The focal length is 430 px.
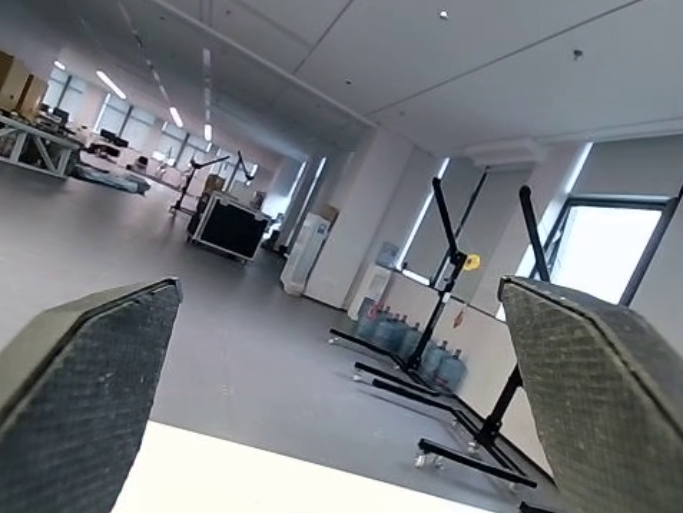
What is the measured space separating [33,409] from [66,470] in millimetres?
12

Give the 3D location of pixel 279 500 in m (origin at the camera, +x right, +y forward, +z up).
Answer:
(-0.062, 0.441, -0.246)

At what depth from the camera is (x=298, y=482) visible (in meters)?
0.482

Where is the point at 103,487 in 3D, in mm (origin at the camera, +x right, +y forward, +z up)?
(-38, 70, -37)

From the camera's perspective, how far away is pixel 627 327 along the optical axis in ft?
0.215

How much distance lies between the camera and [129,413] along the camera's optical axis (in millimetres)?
78

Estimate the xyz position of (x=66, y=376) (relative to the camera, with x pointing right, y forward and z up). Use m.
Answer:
(-0.038, 0.060, -0.016)

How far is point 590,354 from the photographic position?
0.216ft

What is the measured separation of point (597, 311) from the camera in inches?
2.72

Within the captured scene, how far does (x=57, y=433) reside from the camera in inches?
2.32

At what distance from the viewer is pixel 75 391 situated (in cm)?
6.2

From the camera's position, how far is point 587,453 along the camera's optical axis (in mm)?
67

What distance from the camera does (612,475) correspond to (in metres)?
0.061
